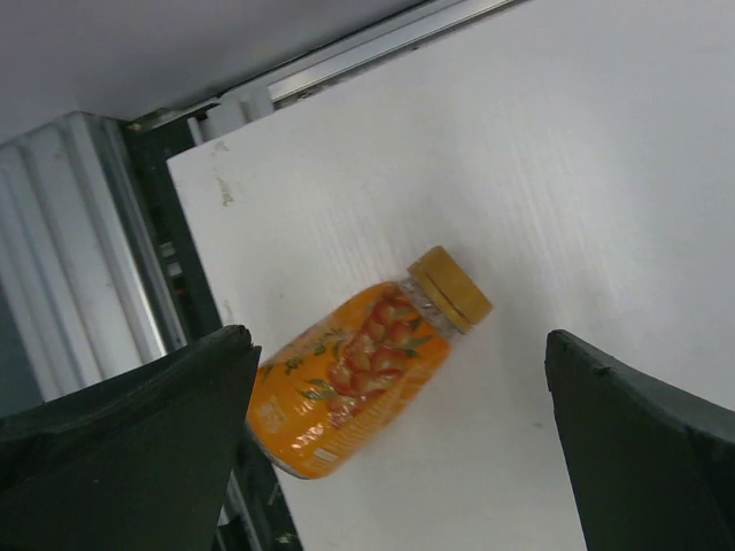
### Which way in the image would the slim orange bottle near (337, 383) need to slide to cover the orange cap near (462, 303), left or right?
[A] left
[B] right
B

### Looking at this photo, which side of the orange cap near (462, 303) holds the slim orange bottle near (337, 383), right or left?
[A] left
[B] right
A

